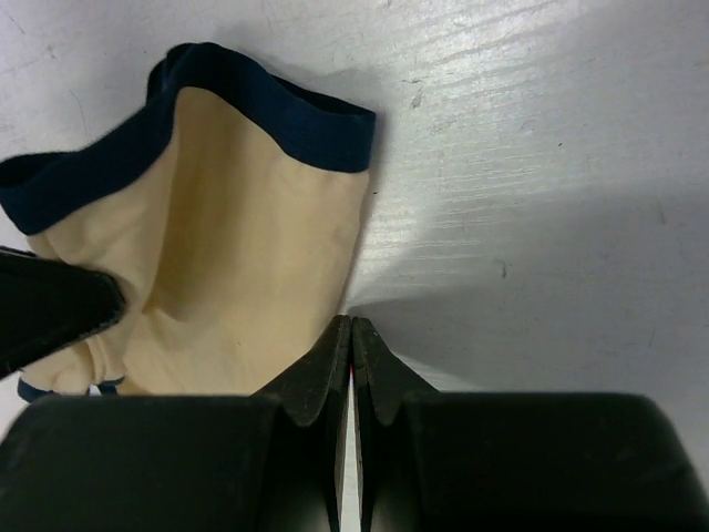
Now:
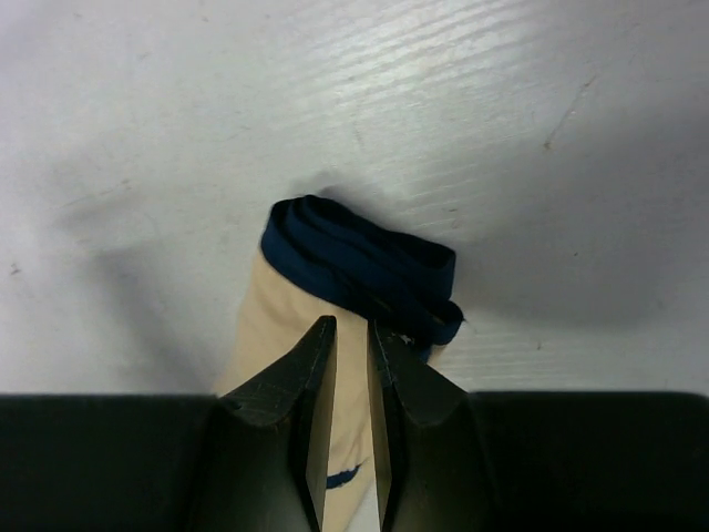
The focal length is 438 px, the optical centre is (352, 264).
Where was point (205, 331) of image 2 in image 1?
hidden
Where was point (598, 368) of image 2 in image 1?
[574, 304]
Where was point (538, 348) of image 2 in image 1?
[503, 275]
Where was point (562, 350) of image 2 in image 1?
[531, 279]
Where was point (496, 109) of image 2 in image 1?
out of view
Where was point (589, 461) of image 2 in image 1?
on the gripper
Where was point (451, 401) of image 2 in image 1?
on the gripper
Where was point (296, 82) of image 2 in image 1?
out of view
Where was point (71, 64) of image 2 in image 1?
out of view
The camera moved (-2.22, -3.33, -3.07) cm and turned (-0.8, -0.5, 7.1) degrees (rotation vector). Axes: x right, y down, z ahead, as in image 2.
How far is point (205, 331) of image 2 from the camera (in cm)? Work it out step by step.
Same point in image 1: hidden, so can't triangulate
Estimated depth ≈ 22.3 cm
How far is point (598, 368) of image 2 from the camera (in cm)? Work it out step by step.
Same point in image 1: (574, 304)
Lens distortion: small
Corrected for the turn = (574, 304) rotated by (0.8, 0.5, -7.1) degrees = (582, 270)
Shift in y = 270 − 368 = -98 px
Pixels from centre = 270 − 264 = 6 px
Depth = (focal length × move down − pixels from centre × move ahead) / shift = (438 × (-3.33) − 6 × (-3.07)) / (-98) = (-1458.54 − (-18.42)) / (-98) = -1440.12 / (-98) = 14.7 cm
